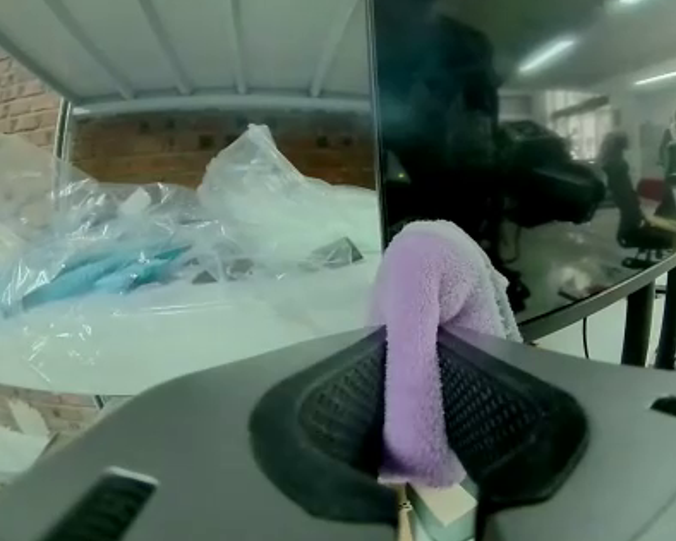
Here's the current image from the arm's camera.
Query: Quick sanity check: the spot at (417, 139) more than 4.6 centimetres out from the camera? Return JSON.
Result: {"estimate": true}
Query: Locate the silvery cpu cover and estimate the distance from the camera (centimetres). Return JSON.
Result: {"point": null, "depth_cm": null}
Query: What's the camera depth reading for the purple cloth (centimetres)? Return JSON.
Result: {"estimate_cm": 9.6}
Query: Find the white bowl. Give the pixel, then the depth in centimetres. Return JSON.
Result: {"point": null, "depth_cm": null}
